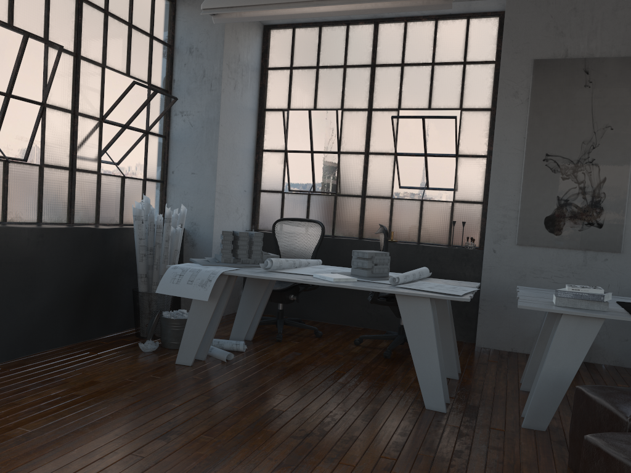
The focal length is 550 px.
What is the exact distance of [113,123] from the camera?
188 inches

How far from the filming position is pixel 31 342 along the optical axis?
3.83m

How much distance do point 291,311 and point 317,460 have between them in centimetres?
344

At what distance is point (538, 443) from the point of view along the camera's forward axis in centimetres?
287

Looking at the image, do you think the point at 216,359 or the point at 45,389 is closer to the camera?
the point at 45,389

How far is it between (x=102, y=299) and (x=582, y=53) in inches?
180

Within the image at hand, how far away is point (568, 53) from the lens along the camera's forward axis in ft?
15.6

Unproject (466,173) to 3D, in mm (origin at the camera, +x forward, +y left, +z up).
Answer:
(5379, -1484, 772)

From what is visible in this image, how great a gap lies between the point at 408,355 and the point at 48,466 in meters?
3.00

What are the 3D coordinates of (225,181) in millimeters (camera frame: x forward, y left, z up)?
(5541, 909, 714)

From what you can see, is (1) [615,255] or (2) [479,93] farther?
(2) [479,93]

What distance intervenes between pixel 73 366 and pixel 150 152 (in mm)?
2400

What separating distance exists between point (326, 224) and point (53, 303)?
2.87m

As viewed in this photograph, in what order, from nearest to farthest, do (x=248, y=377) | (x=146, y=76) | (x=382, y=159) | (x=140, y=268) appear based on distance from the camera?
(x=248, y=377) < (x=140, y=268) < (x=146, y=76) < (x=382, y=159)

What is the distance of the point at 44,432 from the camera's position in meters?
2.58

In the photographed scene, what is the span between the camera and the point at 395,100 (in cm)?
559

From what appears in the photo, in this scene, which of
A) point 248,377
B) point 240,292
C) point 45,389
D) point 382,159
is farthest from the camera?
point 240,292

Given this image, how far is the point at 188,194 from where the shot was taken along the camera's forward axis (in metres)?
5.48

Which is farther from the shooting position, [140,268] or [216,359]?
[140,268]

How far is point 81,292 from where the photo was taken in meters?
4.24

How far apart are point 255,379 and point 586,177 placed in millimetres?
3304

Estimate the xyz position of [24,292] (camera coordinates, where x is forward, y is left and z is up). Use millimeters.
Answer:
(3758, 1999, -279)

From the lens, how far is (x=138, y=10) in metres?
4.99
